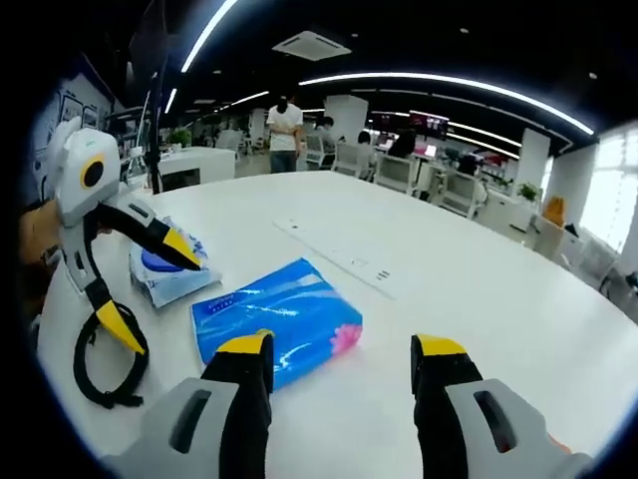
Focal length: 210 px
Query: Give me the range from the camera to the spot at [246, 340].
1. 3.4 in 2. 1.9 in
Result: 1
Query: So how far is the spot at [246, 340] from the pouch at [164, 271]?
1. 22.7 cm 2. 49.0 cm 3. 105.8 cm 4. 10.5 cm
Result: 1
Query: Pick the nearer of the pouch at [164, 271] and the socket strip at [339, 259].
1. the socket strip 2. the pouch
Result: 2
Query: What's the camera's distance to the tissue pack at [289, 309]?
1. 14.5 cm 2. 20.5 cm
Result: 1
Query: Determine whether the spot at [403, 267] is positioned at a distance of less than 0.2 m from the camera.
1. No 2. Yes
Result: 1
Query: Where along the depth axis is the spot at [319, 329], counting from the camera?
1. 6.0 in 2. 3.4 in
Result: 1
